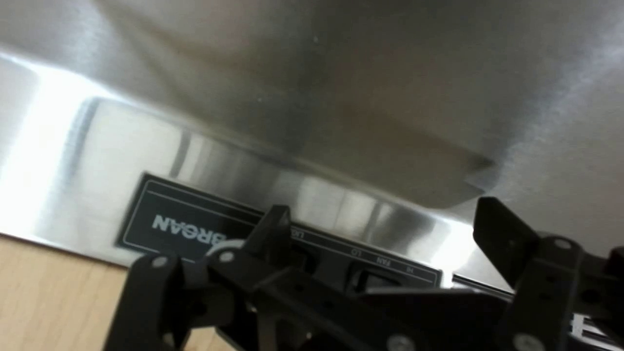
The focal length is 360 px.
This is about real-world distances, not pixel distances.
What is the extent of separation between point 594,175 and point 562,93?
0.050 meters

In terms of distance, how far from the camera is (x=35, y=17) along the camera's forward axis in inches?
4.86

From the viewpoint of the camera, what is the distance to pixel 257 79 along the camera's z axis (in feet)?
0.412

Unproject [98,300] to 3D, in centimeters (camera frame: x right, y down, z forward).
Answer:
(-8.3, 4.8, 13.8)

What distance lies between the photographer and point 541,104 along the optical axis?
10.9 centimetres

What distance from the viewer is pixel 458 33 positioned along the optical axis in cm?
9.3

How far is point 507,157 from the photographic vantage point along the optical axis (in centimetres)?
13.4

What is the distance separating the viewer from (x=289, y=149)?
0.159m

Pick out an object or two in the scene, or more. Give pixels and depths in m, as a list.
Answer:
- black strip (180, 210): 0.148 m

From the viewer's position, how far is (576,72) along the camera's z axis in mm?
97

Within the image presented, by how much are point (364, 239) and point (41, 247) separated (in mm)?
131

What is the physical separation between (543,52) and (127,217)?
15.1cm

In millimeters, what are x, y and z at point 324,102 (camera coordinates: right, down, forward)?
(3, -27, 128)

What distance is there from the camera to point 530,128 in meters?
0.119

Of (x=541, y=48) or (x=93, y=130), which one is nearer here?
(x=541, y=48)

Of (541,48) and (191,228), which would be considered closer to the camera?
(541,48)

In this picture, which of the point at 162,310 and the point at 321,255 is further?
the point at 321,255
